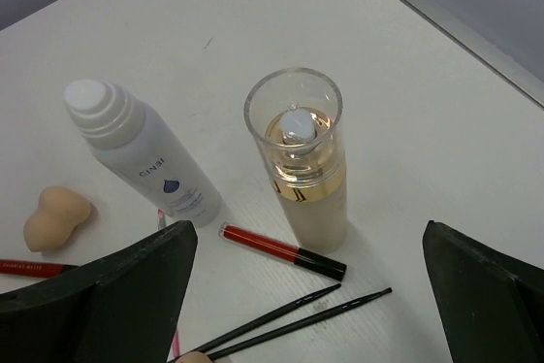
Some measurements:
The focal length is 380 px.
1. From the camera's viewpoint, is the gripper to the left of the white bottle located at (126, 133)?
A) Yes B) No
B
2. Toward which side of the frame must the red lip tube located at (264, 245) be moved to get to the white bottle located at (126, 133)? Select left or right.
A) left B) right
A
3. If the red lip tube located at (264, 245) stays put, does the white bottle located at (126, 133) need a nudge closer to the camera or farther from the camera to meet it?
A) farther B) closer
A
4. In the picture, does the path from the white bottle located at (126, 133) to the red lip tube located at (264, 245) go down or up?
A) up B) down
B
